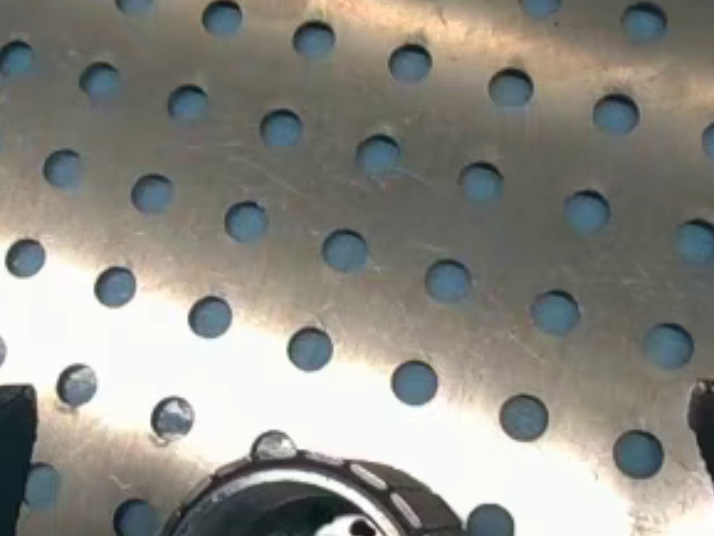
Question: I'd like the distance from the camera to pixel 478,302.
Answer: 18.2 cm.

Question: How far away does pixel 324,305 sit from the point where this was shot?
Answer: 18.4 cm.

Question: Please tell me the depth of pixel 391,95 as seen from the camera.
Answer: 19.4 cm.

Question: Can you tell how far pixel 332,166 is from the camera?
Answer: 19.1 cm.

